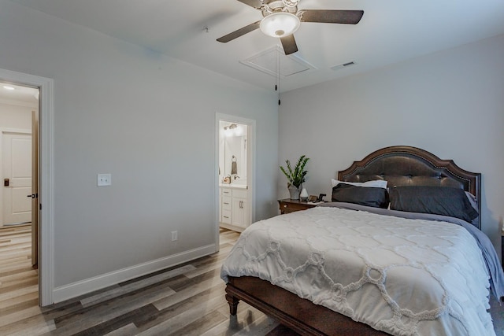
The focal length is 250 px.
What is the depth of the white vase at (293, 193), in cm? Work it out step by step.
Opposite edges: (293, 185), (293, 199)
Physical size ≈ 24.4 cm
Size in the image = 199 - 185 = 14 px
Depth = focal length × physical size / size in the image = 250 × 24.4 / 14 = 435.7 cm
